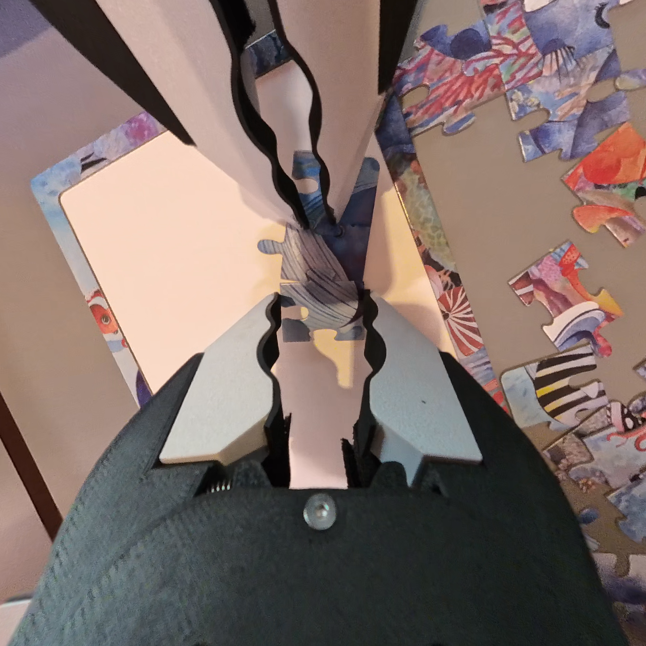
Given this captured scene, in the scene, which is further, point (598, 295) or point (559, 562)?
point (598, 295)

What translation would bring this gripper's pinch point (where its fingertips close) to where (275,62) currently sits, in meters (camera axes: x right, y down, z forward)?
(-0.025, -0.121, -0.010)

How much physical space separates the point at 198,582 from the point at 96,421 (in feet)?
0.673

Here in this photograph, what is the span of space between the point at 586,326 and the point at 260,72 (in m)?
0.217

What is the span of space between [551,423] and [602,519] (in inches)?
2.56

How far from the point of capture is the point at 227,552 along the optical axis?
0.145ft

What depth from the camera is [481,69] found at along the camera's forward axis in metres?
0.131

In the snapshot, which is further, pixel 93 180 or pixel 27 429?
pixel 27 429

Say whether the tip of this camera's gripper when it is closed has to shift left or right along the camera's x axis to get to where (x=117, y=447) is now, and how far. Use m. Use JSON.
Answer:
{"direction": "left", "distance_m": 0.048}

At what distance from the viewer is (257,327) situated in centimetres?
10.5

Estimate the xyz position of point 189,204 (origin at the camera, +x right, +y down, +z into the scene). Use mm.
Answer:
(-78, -69, 159)

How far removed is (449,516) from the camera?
48 millimetres

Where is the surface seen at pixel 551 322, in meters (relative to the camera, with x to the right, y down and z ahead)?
(0.121, 0.000, 0.144)

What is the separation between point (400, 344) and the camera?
96 millimetres

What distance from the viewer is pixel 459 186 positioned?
14.0cm

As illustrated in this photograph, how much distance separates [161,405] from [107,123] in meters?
0.182

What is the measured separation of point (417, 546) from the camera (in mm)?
45

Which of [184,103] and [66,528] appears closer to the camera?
[66,528]

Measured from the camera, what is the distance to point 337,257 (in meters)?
0.153

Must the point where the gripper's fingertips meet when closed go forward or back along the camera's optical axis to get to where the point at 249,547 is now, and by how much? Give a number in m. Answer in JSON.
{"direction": "back", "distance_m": 0.107}

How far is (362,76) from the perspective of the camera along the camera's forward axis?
79 millimetres

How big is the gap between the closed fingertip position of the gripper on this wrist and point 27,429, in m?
0.239

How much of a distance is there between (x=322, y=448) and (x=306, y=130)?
7.25 inches

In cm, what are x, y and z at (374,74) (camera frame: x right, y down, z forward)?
(1.5, -7.2, 7.8)

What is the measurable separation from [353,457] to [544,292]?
0.459ft

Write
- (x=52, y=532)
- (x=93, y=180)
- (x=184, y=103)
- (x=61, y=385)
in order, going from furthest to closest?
(x=52, y=532)
(x=61, y=385)
(x=93, y=180)
(x=184, y=103)

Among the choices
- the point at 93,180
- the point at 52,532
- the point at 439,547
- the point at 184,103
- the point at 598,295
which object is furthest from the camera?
the point at 52,532
